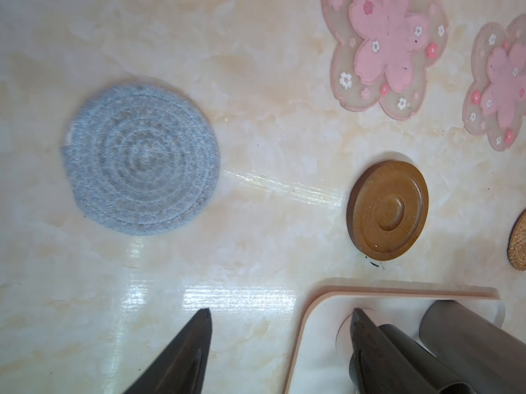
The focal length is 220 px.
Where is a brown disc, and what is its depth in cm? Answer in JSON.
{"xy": [387, 208], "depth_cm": 25.2}
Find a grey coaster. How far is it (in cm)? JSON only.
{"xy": [141, 155], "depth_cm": 16.9}
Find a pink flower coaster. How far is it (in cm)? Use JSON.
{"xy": [389, 34], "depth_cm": 22.2}
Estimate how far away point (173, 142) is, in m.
0.174
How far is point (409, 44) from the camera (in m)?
0.232
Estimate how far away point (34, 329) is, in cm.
16.9
